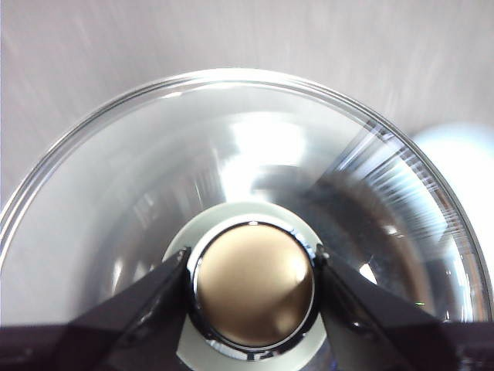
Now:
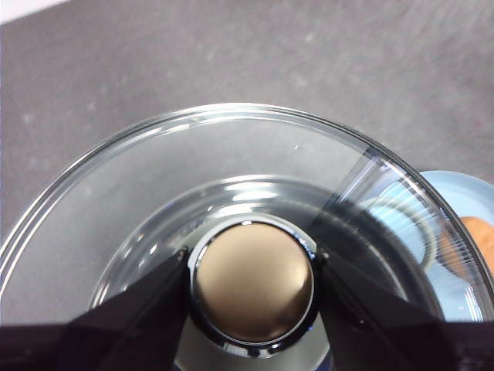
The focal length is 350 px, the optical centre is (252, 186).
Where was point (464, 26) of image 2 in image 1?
out of view
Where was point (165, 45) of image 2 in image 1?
out of view
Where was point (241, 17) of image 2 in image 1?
out of view
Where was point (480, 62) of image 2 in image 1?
out of view
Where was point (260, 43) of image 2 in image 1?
out of view
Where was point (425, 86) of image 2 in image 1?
[460, 30]
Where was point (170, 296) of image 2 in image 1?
on the gripper
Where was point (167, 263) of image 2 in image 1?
on the gripper
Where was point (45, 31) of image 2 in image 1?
out of view
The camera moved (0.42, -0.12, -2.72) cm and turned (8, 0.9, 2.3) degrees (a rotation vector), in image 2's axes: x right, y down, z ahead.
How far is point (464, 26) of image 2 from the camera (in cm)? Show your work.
In image 1: out of view, so can't triangulate
Depth by eye: about 56.8 cm
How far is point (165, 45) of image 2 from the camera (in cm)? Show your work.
In image 1: out of view, so can't triangulate
Depth by eye: about 52.6 cm
